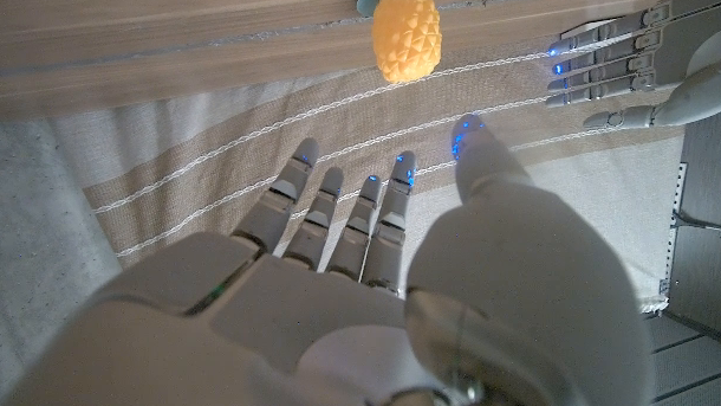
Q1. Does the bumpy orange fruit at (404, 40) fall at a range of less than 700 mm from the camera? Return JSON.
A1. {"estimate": true}

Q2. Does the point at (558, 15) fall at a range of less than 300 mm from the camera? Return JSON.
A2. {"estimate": false}

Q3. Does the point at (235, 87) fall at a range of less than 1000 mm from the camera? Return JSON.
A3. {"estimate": true}

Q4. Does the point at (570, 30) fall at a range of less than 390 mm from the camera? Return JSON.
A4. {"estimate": false}

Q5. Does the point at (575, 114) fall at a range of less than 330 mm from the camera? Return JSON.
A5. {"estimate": false}

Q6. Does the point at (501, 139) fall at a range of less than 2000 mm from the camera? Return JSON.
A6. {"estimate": true}

